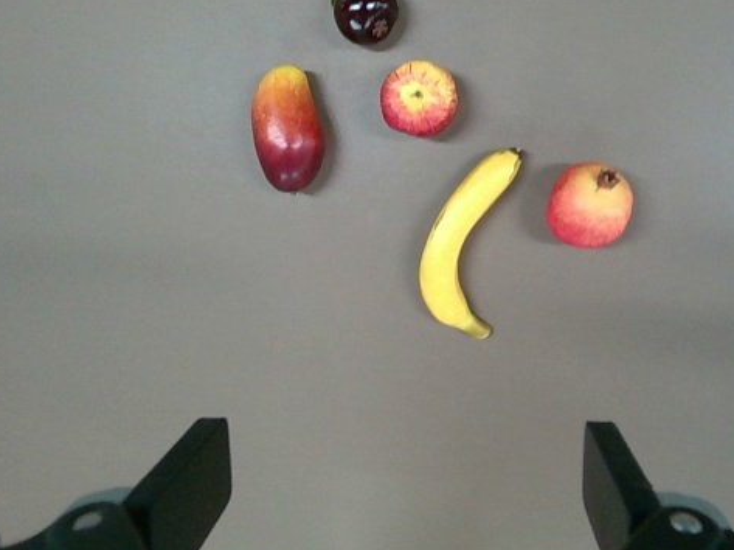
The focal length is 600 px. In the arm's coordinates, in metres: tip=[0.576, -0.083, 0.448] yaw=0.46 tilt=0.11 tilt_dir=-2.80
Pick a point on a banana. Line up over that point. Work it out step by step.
Banana: at (492, 174)
Going straight down, the gripper lands at: (483, 251)
Gap right in the picture ≈ 0.011 m
Gap up in the picture ≈ 0.077 m
Picture right, in the arm's axes = (cos(yaw), sin(yaw)) = (cos(0.46), sin(0.46)) = (0.896, 0.444)
Picture up, in the arm's axes = (-sin(yaw), cos(yaw)) = (-0.444, 0.896)
Move = gap right × picture right + gap up × picture up = 0.011 × (0.896, 0.444) + 0.077 × (-0.444, 0.896) = (-0.024, 0.074) m
Goal = tip + move = (0.576, -0.083) + (-0.024, 0.074) = (0.552, -0.009) m
Length of the move = √((-0.024)² + 0.074²) = 0.078 m
Lined up to begin with (within 0.02 m)? 0.078 ≥ 0.02, so no
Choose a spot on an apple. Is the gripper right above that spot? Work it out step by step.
Apple: at (588, 210)
Going straight down, the gripper lands at: (483, 251)
Gap right in the picture ≈ 0.096 m
Gap up in the picture ≈ 0.044 m
Picture right, in the arm's axes = (cos(yaw), sin(yaw)) = (cos(0.46), sin(0.46)) = (0.896, 0.444)
Picture up, in the arm's axes = (-sin(yaw), cos(yaw)) = (-0.444, 0.896)
Move = gap right × picture right + gap up × picture up = 0.096 × (0.896, 0.444) + 0.044 × (-0.444, 0.896) = (0.066, 0.082) m
Goal = tip + move = (0.576, -0.083) + (0.066, 0.082) = (0.642, -0.001) m
Length of the move = √(0.066² + 0.082²) = 0.105 m
Lined up (within 0.02 m)? 0.105 ≥ 0.02, so no
